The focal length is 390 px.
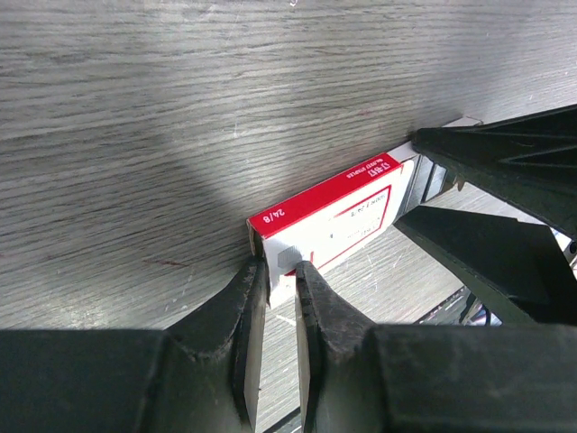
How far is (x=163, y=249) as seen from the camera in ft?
0.379

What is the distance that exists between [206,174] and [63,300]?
2.02 inches

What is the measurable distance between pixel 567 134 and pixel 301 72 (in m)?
0.118

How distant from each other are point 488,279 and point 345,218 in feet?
0.220

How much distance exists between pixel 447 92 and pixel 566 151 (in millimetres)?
54

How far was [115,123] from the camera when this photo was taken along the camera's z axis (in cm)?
8.7

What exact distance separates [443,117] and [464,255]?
6.5 centimetres

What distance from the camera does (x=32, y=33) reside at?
0.224 ft

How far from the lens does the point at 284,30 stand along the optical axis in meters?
0.102

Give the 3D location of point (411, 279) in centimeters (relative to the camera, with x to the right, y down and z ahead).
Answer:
(9.0, 4.6, 28.6)

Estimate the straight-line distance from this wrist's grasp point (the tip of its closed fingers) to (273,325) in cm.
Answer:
5.0

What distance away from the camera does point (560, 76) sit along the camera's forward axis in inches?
10.08

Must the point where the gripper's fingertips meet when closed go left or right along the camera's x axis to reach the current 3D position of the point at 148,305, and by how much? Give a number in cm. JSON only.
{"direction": "left", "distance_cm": 4.1}

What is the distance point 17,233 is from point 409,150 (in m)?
0.144

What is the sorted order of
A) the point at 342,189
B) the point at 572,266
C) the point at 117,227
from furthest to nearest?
1. the point at 572,266
2. the point at 342,189
3. the point at 117,227

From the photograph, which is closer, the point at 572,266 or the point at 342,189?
the point at 342,189

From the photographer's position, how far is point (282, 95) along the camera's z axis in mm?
114

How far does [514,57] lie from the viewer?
0.649 feet

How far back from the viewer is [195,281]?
0.436ft

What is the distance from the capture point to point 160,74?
87 mm

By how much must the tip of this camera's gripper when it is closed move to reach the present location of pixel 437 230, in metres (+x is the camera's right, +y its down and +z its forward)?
(0.074, -0.012, 0.034)

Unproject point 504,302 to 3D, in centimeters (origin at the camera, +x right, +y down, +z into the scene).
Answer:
(8.9, 3.5, 16.0)

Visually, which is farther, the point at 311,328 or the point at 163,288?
the point at 163,288

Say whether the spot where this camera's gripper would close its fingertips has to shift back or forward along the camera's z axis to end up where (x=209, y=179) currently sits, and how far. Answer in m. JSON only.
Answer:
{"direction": "back", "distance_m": 0.036}

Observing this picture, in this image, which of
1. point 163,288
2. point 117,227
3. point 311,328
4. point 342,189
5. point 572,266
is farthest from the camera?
point 572,266

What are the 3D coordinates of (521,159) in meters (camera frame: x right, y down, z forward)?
(0.088, -0.022, 0.147)

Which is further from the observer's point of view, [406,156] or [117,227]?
[406,156]
